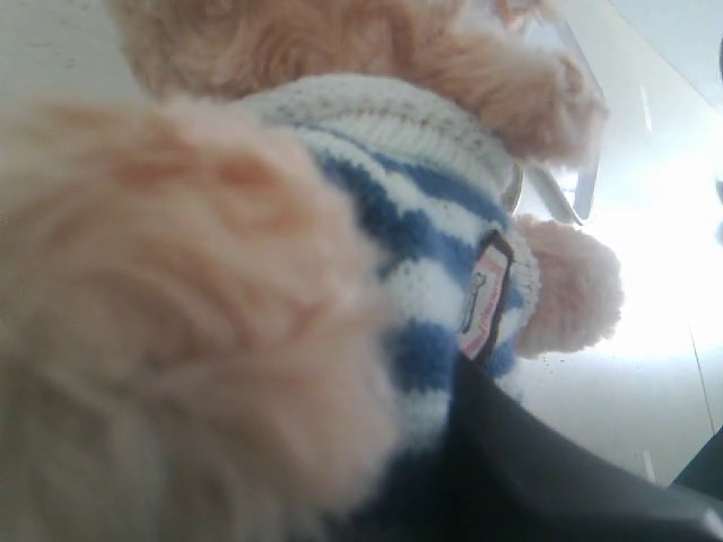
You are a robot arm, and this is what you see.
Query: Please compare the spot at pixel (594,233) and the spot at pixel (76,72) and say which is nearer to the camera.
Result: The spot at pixel (76,72)
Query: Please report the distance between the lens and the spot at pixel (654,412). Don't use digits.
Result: Sixty-five centimetres
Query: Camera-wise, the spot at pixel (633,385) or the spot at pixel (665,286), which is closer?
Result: The spot at pixel (633,385)
